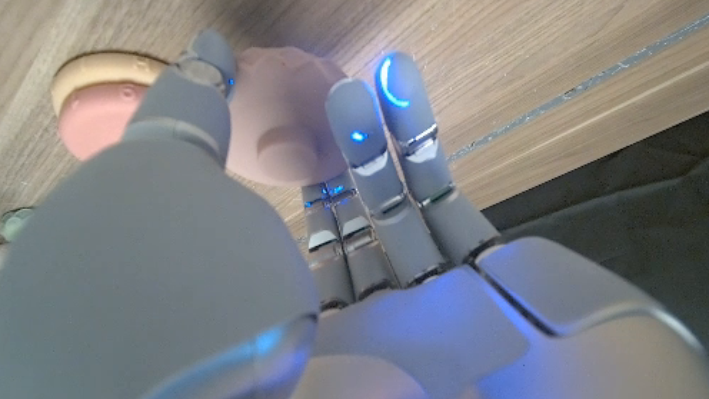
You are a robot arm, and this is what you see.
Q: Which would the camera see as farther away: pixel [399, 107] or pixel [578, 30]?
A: pixel [578, 30]
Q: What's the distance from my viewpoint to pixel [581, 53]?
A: 29.1 centimeters
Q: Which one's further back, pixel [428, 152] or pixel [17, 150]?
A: pixel [17, 150]
